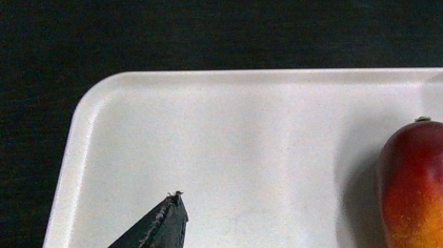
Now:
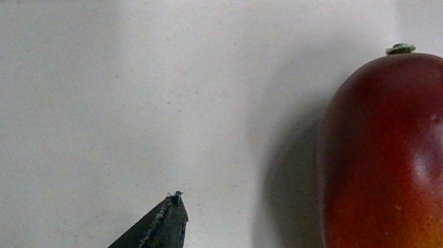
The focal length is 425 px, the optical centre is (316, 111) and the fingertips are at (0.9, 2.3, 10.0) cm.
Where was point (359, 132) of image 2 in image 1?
[399, 160]
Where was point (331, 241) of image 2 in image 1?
[385, 212]
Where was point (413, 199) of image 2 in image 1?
[427, 189]
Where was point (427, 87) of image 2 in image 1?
[437, 138]
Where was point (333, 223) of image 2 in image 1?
[386, 203]
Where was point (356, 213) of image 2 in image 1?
[398, 197]
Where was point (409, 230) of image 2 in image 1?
[425, 203]
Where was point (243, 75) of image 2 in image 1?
[331, 134]
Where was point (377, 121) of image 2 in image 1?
[409, 153]
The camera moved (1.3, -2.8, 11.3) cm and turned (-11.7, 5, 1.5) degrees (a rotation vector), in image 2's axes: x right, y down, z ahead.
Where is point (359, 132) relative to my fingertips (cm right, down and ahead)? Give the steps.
Match in image 1: (399, 160)
Lens distortion: small
With the camera's turn undone = (399, 160) rotated by (11.7, -5, -1.5) degrees = (361, 71)
Disparity in y = 71 - 132 = -61 px
Pixels from centre = 71 - 111 = -40 px
Depth = (focal length × move down - pixels from centre × move ahead) / disparity = (425 × (-2.8) - (-40) × 11.3) / (-61) = (-1190 - (-452)) / (-61) = -738 / (-61) = 12.1 cm
Right of the camera = (x - centre x) × depth / focal length = (359 - 316) × 12.1 / 425 = 1.2 cm
Down from the camera = (y - centre y) × depth / focal length = (132 - 111) × 12.1 / 425 = 0.6 cm
Offset = (right, down, depth) - fingertips = (1.2, 0.6, 12.1) - (0.9, 2.3, 10.0) = (0.3, -1.7, 2.1) cm
If I closed now, would that point be between the fingertips? no
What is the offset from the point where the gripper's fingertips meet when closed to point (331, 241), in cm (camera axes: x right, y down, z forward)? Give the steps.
Match in image 1: (385, 212)
Lens distortion: small
With the camera's turn undone = (385, 212) rotated by (11.7, -5, -1.5) degrees = (347, 121)
Disparity in y = 121 - 241 = -120 px
Pixels from centre = 121 - 111 = 10 px
Depth = (focal length × move down - pixels from centre × move ahead) / disparity = (425 × (-2.8) - 10 × 11.3) / (-120) = (-1190 - 113) / (-120) = -1303 / (-120) = 10.9 cm
Right of the camera = (x - centre x) × depth / focal length = (331 - 316) × 10.9 / 425 = 0.4 cm
Down from the camera = (y - centre y) × depth / focal length = (241 - 111) × 10.9 / 425 = 3.3 cm
Offset = (right, down, depth) - fingertips = (0.4, 3.3, 10.9) - (0.9, 2.3, 10.0) = (-0.5, 1.0, 0.9) cm
If I closed now, would that point be between the fingertips? maybe
